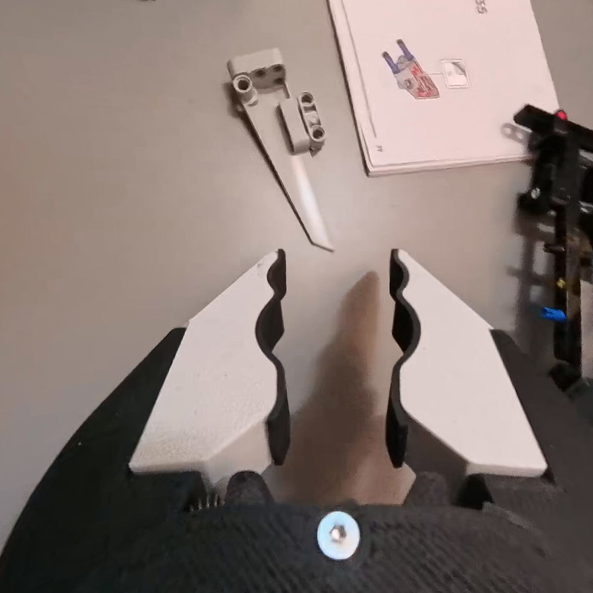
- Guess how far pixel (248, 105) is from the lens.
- 15.7cm.
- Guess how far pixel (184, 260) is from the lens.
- 15.3cm.
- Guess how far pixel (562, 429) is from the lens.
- 6.3cm.
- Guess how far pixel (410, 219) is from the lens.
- 17.0cm.
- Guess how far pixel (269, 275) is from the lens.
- 11.6cm.
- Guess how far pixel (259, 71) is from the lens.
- 15.4cm.
